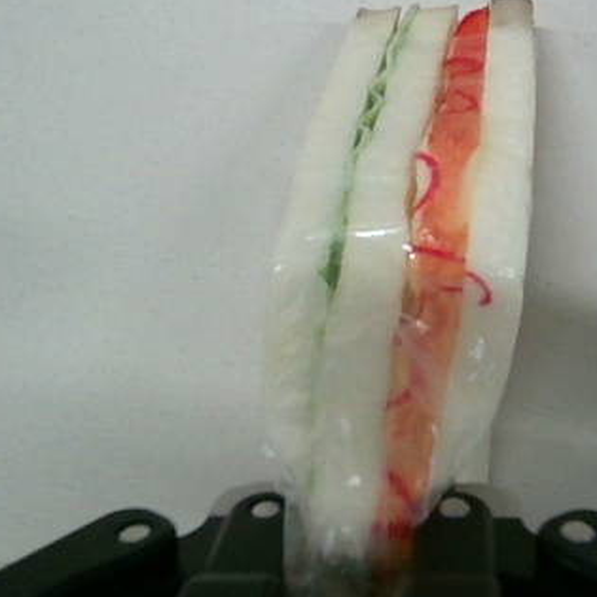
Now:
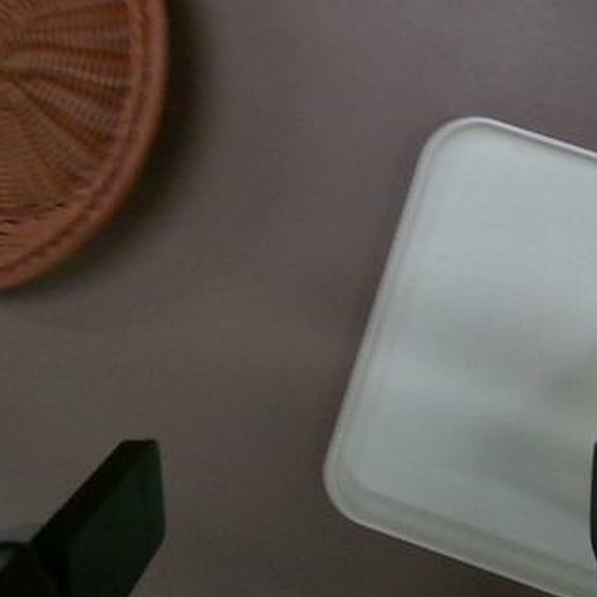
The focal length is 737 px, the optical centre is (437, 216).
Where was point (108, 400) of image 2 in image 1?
out of view
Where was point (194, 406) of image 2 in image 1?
out of view
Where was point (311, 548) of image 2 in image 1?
out of view
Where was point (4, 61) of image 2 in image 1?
out of view
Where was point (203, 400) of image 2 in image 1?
out of view
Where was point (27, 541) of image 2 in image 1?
on the gripper
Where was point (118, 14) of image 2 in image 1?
out of view
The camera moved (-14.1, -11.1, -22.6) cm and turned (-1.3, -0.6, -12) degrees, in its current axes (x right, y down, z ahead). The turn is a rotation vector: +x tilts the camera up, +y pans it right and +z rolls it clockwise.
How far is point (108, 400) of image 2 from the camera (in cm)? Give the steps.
Match in image 1: out of view, so can't triangulate
Estimated depth ~ 48.5 cm
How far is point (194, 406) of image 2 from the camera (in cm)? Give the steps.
Match in image 1: out of view, so can't triangulate
Estimated depth ~ 47.8 cm
